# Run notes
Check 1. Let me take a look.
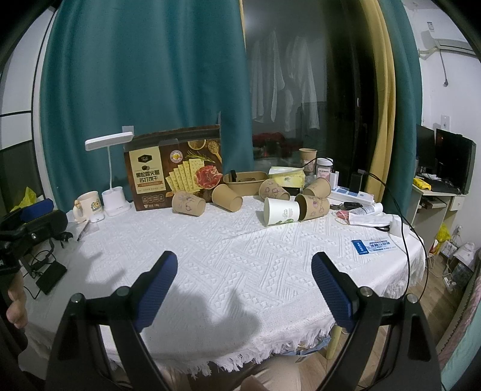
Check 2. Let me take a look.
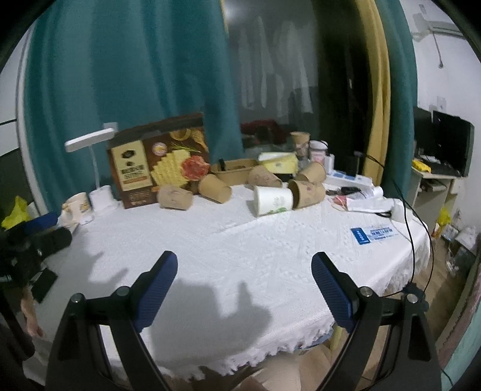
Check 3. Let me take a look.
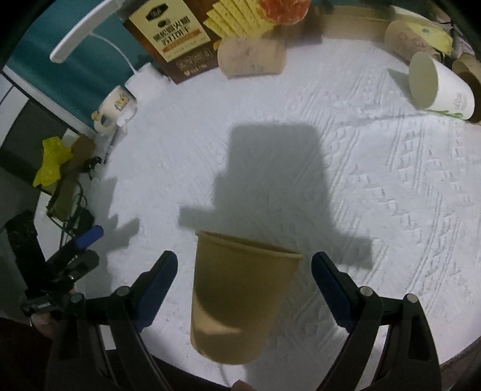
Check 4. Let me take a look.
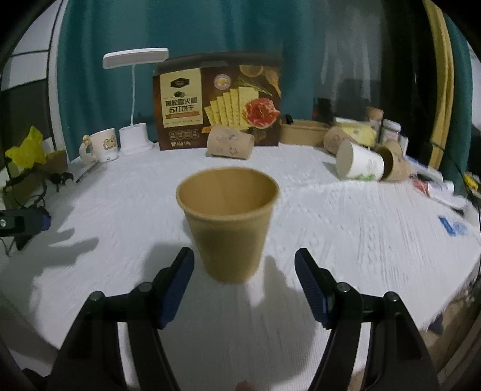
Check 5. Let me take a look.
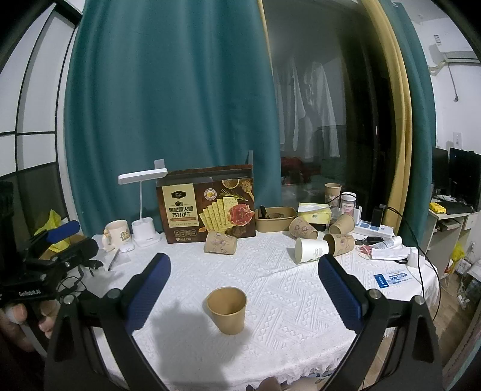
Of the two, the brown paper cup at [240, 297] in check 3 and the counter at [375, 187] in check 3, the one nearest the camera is the brown paper cup.
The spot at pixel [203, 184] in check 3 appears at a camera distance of 0.199 m.
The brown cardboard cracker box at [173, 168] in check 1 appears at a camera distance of 0.564 m.
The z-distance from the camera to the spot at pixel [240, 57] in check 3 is 0.203 m.
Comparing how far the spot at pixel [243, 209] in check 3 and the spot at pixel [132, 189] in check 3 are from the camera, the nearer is the spot at pixel [243, 209] in check 3.
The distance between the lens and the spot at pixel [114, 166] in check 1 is 0.616 m.
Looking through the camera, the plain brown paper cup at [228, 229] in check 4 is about 0.104 m away.
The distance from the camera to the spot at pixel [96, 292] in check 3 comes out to 0.223 m.
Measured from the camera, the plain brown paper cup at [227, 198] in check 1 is 0.556 m away.
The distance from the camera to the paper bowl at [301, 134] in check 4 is 0.472 m.
